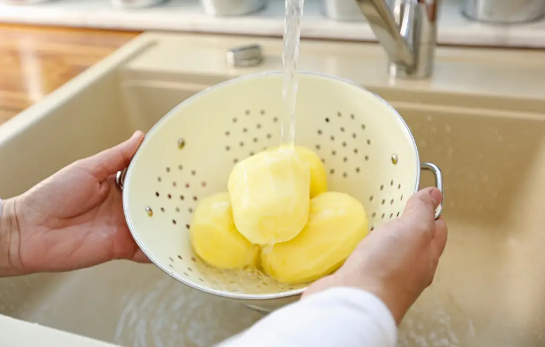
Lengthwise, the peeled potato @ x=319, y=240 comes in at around 9.1 cm.
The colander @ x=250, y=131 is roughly 25.9 cm across.
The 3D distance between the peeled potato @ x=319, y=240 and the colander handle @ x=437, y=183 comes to 10.4 cm.
